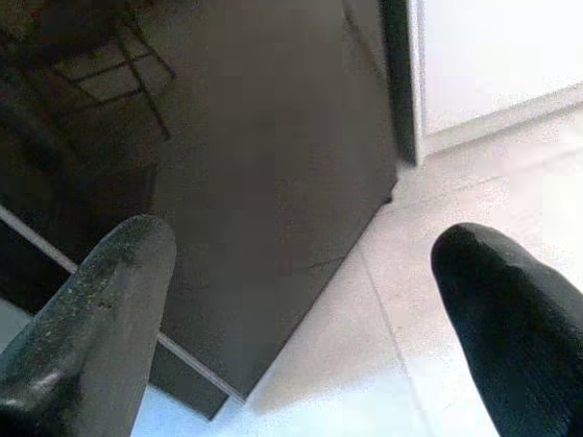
Between the spot at pixel 390,405 and the spot at pixel 111,312, the one that comes first in depth is the spot at pixel 111,312.
Between the spot at pixel 405,321 and the spot at pixel 509,386, the one that comes first in depth is the spot at pixel 509,386.
Between the spot at pixel 106,325 and the spot at pixel 202,436, the one that comes first in depth is the spot at pixel 106,325.
Taking depth into account, the spot at pixel 390,405 and the spot at pixel 405,321 are 6.0 in apart.
